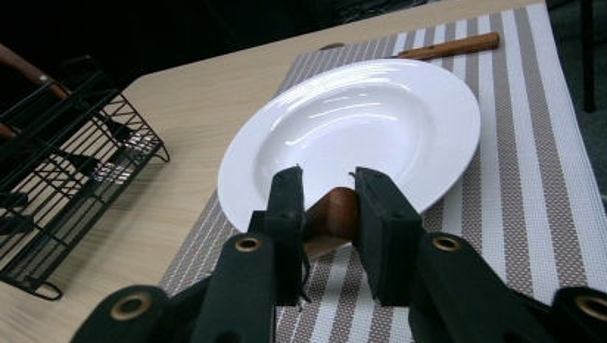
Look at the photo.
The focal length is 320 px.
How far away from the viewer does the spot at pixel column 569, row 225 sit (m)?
0.182 m
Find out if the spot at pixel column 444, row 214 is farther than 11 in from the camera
No
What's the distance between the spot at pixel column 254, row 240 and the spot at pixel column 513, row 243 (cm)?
17.9 cm
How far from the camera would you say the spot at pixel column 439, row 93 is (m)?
0.254 m
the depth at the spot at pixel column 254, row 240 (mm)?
71 mm
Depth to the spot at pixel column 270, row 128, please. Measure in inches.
12.5 in
